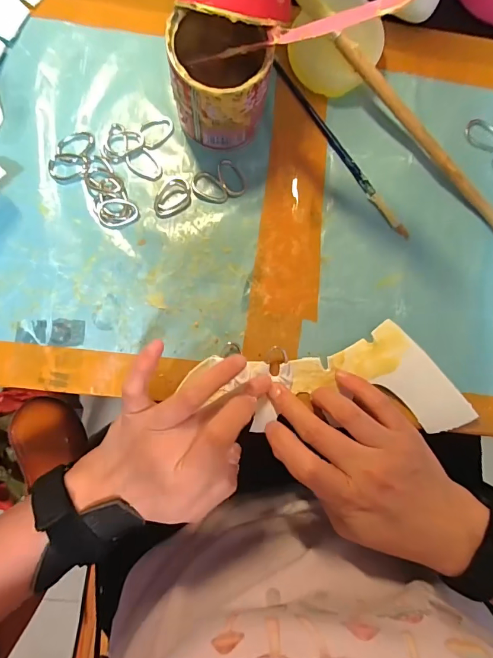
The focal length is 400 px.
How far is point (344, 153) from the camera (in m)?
0.303
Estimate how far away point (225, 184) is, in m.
0.296
